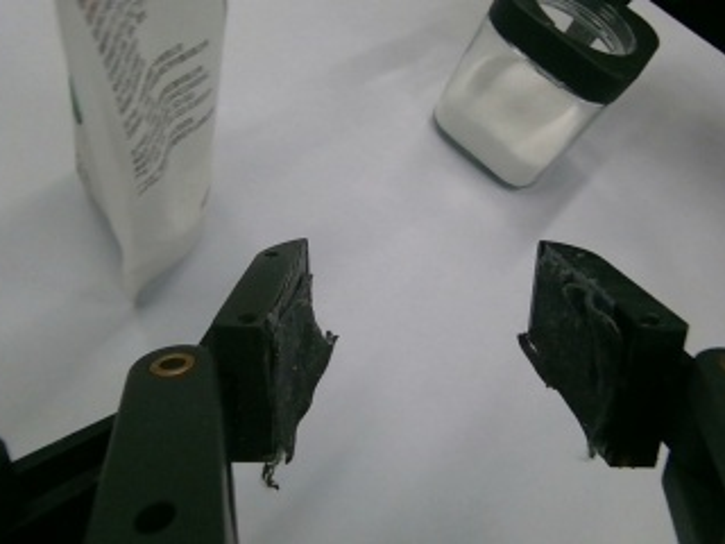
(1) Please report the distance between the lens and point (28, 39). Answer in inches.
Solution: 8.8 inches
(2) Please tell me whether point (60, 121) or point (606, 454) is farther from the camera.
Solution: point (60, 121)
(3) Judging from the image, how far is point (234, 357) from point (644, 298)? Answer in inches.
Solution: 2.6 inches
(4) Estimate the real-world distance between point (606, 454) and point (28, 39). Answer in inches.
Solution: 10.8 inches
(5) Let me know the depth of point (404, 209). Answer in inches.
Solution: 9.4 inches
